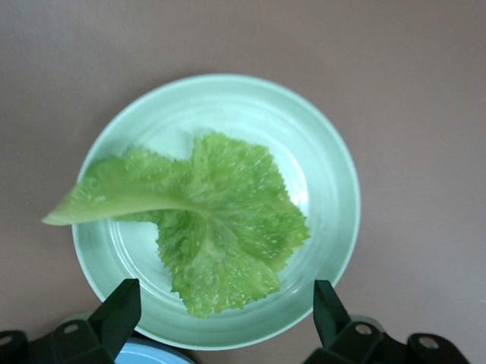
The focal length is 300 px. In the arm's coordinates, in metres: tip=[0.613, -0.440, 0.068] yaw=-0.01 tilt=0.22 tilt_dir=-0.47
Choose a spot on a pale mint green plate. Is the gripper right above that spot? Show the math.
Pale mint green plate: pixel (250, 109)
Where the gripper would land: (218, 262)
Error right in the image ≈ 0.028 m
Error up in the image ≈ 0.105 m
Image right, in the arm's axes = (cos(yaw), sin(yaw)) = (cos(-0.01), sin(-0.01)) = (1.000, -0.010)
Image up, in the arm's axes = (-sin(yaw), cos(yaw)) = (0.010, 1.000)
Move = error right × image right + error up × image up = 0.028 × (1.000, -0.010) + 0.105 × (0.010, 1.000) = (0.029, 0.105) m
Target = tip + move = (0.613, -0.440) + (0.029, 0.105) = (0.642, -0.335) m
Distance to move = √(0.029² + 0.105²) = 0.109 m
Lined up (within 0.02 m)? 0.109 ≥ 0.02, so no
